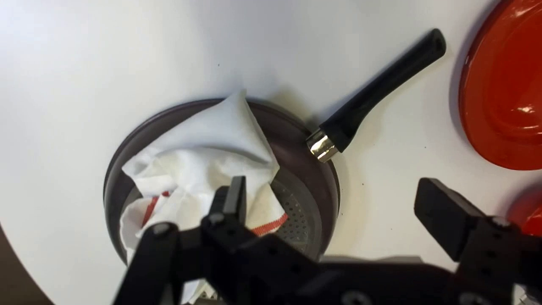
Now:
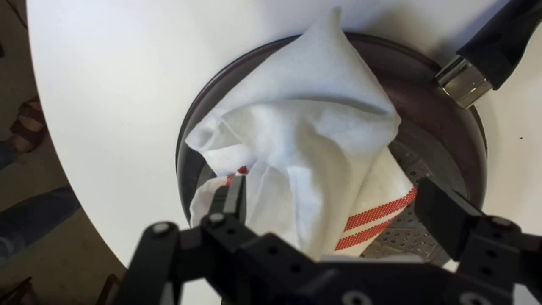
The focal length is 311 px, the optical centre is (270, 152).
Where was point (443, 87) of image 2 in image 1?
[310, 147]
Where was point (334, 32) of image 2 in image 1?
[240, 106]
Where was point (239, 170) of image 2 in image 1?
[163, 194]
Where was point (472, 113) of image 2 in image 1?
[329, 165]
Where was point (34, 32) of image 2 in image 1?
out of view
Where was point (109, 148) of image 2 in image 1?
[38, 167]
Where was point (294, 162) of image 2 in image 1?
[204, 190]
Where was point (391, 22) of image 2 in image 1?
[282, 98]
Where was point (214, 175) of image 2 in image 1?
[141, 196]
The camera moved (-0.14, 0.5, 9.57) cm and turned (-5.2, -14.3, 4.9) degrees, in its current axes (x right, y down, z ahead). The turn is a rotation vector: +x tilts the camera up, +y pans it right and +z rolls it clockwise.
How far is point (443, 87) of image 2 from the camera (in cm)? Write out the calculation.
In image 1: (310, 147)
Lens distortion: small
Corrected for the turn = (310, 147) rotated by (5.2, 14.3, -4.9) degrees = (392, 110)
Disparity in x = 392 - 443 = -51 px
Pixels from centre = 392 - 270 = 122 px
Depth = (focal length × move right - pixels from centre × move ahead) / disparity = (311 × (-0.14) - 122 × 9.57) / (-51) = (-43.54 - 1167.54) / (-51) = -1211.08 / (-51) = 23.7 cm
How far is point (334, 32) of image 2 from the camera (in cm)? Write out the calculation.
In image 1: (240, 106)
Lens distortion: small
Corrected for the turn = (240, 106) rotated by (5.2, 14.3, -4.9) degrees = (313, 76)
Disparity in y = 76 - 32 = 44 px
Pixels from centre = 76 - 152 = -76 px
Depth = (focal length × move down - pixels from centre × move ahead) / disparity = (311 × 0.5 - (-76) × 9.57) / 44 = (155.5 - (-727.32)) / 44 = 882.82 / 44 = 20.1 cm
